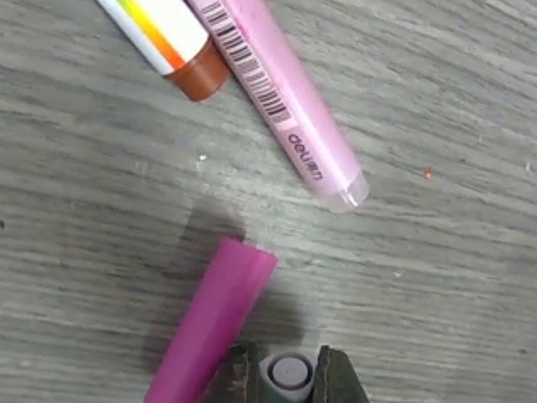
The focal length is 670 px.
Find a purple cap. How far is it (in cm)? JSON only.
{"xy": [240, 269], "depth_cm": 12.7}
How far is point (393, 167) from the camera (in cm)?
14.8
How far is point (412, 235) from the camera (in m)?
0.16
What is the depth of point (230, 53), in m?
0.12
